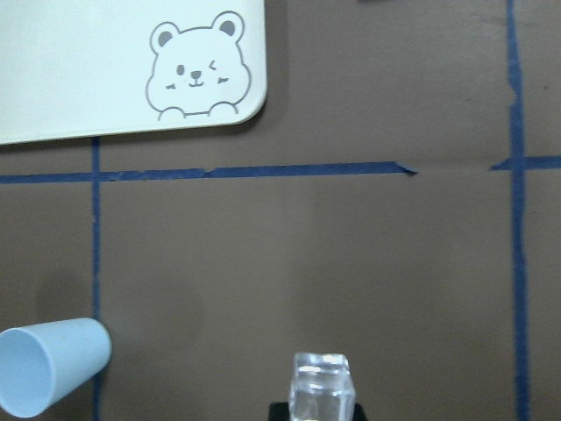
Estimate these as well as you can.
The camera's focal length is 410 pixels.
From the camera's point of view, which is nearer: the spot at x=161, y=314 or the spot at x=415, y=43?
The spot at x=415, y=43 is the nearer one.

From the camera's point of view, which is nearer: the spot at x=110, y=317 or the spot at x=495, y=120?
The spot at x=495, y=120 is the nearer one.

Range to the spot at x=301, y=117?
About 361 millimeters.

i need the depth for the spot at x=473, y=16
Its depth is about 321 millimeters.

